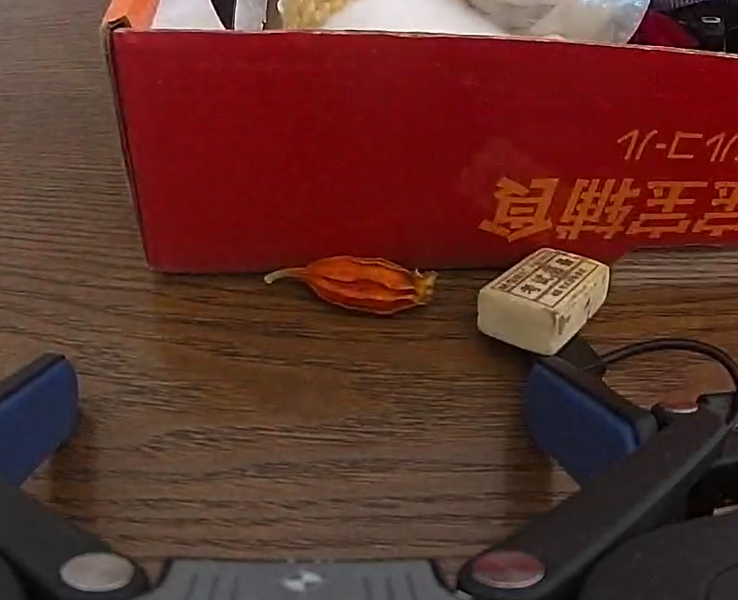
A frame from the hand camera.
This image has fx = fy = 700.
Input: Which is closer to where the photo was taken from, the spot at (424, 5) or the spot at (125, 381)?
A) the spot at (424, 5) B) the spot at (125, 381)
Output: B)
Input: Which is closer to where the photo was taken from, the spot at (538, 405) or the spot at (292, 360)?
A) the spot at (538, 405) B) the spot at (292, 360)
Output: A)
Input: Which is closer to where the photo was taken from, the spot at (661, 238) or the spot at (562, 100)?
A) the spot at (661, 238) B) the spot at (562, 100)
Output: B)
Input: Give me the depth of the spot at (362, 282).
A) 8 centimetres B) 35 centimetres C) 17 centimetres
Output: C)
